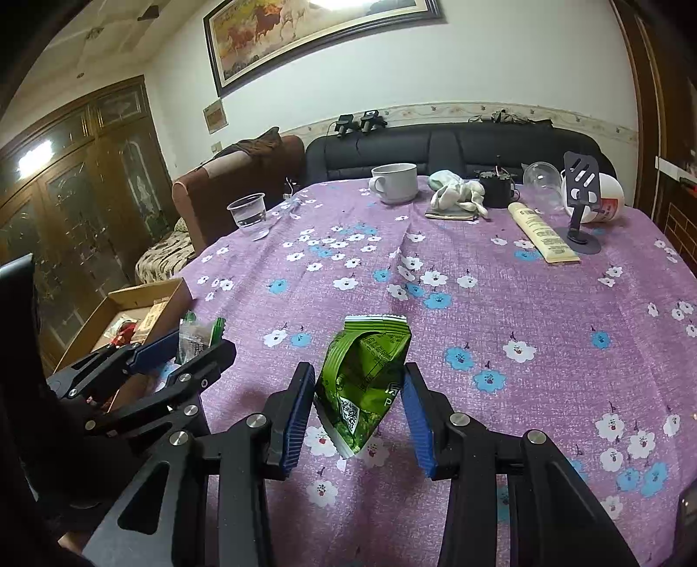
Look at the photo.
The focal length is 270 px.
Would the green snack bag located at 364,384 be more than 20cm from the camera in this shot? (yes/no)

no

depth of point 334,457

14.9cm

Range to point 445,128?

118.0cm

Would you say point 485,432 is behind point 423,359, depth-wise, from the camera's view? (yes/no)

no

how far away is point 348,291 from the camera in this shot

28.1cm

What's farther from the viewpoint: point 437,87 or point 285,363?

point 437,87

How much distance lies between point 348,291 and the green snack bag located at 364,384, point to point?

17.7cm

